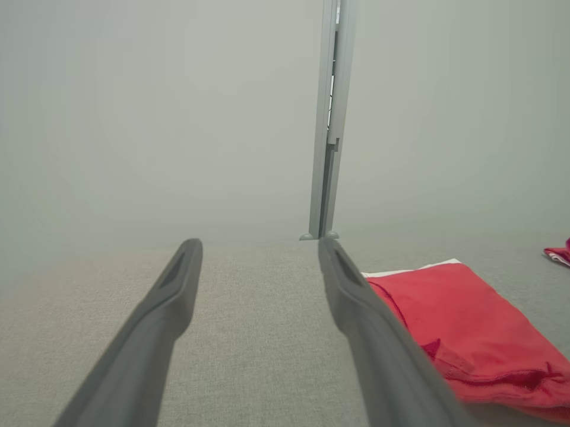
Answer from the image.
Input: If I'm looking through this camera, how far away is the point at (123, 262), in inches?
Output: 16.8in.
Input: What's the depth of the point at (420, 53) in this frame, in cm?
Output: 72.4cm.
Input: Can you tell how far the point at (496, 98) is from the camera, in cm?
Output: 79.0cm.
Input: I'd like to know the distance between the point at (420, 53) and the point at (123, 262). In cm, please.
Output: 79.0cm.
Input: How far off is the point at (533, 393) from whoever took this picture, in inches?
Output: 7.8in.
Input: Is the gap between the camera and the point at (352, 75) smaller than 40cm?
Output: No.
